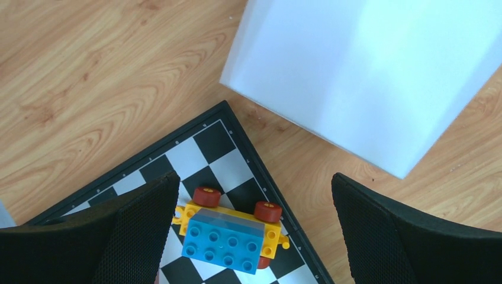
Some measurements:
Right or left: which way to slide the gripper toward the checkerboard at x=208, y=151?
left
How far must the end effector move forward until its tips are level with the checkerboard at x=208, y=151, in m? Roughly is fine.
0.09 metres
